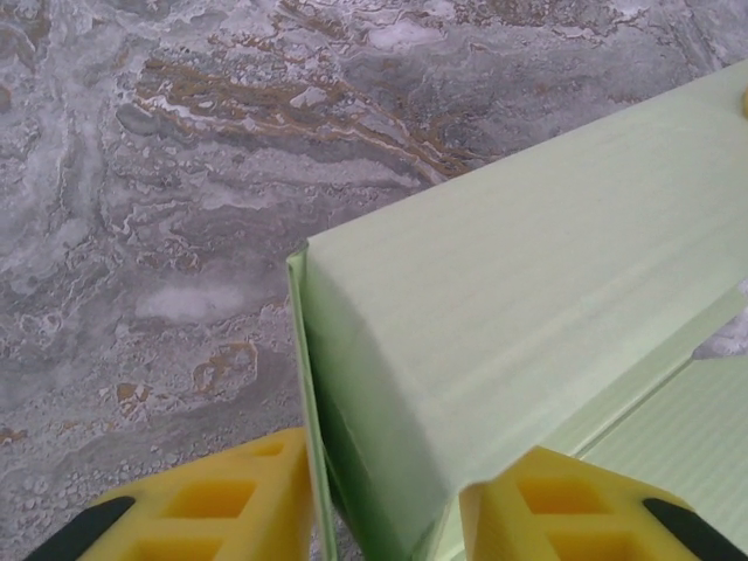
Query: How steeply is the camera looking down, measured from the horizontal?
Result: about 66 deg
